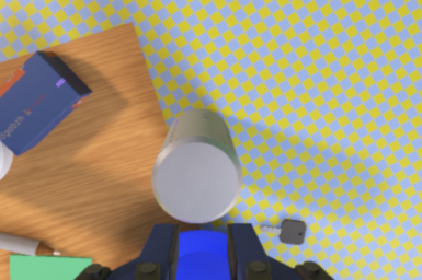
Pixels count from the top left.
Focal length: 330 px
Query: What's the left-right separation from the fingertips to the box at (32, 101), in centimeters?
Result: 16.1 cm left
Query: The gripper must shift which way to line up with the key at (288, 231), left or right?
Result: Right
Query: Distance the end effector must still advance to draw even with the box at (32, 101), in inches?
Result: 7.7 in
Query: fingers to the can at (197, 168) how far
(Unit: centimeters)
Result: 10.9 cm
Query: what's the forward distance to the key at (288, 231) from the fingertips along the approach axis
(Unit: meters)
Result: 0.228 m
